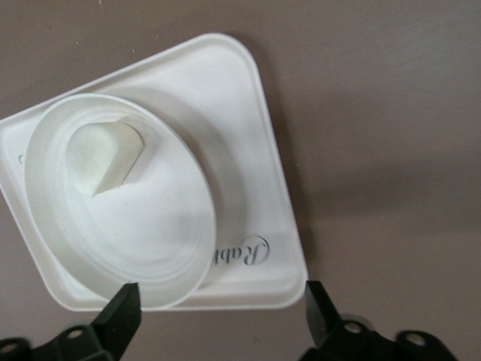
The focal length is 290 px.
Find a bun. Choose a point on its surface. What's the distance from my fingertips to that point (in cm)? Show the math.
Where the fingertips would meet: pixel (223, 287), depth ≈ 16.4 cm
Bun: pixel (101, 158), depth ≈ 23.1 cm
Forward = object depth - fingertip depth = 23.1 - 16.4 = 6.7 cm
Right of the fingertips ≈ -10.1 cm
Down from the fingertips ≈ -7.8 cm
Total distance = sqrt(forward^2 + right^2 + down^2) = sqrt(6.7^2 + (-10.1)^2 + (-7.8)^2) = 14.4 cm
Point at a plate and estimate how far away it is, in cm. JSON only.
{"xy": [151, 234], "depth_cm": 28.1}
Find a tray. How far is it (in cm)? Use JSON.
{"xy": [240, 98], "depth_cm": 21.5}
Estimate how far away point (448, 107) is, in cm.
17.9
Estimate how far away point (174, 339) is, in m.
0.315
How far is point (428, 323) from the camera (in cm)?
22.2
